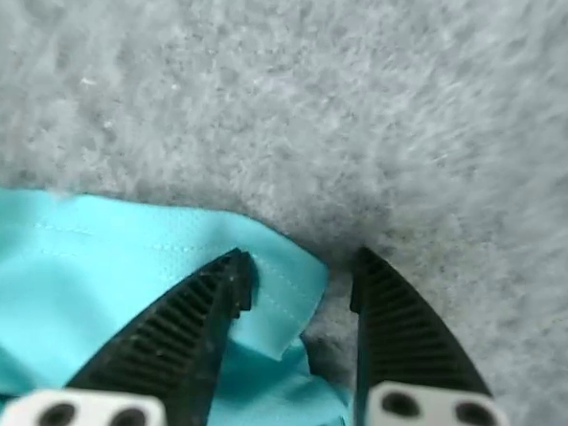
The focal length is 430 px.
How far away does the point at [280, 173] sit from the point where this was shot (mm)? Its depth is about 109 millimetres.
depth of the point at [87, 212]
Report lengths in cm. Approximately 11.6 centimetres.
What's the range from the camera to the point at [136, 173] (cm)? 11.0 centimetres or so.
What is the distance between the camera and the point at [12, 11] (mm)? Maybe 93 millimetres.
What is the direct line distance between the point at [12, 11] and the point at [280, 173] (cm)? Approximately 6.9 centimetres.
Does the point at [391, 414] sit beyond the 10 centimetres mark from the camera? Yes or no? No
